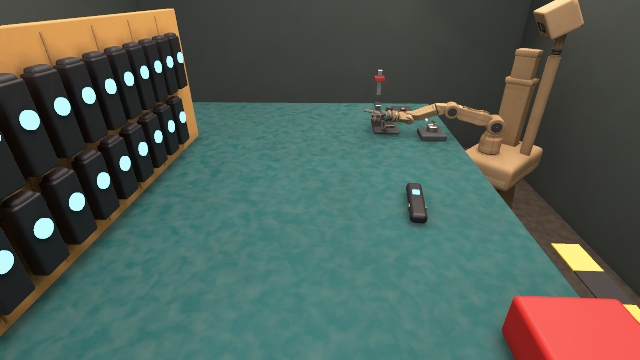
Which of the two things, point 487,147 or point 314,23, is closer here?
point 487,147

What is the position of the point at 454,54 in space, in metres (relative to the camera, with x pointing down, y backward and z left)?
(-1.169, -3.165, -1.253)

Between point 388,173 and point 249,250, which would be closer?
point 249,250

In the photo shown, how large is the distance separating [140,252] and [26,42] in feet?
2.005

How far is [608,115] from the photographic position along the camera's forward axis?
206.9cm

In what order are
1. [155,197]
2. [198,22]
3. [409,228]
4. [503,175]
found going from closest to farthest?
[409,228] < [155,197] < [503,175] < [198,22]

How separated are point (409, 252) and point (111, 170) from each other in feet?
3.198

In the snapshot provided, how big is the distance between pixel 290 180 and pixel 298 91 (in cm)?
219.4

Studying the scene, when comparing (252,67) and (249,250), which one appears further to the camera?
(252,67)

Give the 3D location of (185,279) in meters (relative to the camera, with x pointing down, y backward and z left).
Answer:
(0.271, -0.925, 0.366)

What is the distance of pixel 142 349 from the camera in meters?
0.745

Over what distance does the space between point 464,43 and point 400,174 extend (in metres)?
2.296

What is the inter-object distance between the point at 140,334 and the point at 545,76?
1872 millimetres

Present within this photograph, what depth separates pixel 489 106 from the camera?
3.383 metres

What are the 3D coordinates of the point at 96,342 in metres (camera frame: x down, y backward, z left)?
(0.364, -0.761, 0.500)

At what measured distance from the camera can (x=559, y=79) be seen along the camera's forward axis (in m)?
2.534

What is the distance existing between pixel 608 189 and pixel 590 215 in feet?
0.734

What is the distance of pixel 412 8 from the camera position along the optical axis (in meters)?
3.000

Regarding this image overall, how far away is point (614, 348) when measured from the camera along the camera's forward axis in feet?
1.992

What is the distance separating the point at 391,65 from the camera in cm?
324.2

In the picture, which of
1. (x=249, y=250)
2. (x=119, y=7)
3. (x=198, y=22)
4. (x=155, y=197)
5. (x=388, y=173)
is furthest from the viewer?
(x=198, y=22)

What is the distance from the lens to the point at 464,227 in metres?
1.117

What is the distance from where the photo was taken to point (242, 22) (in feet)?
10.258
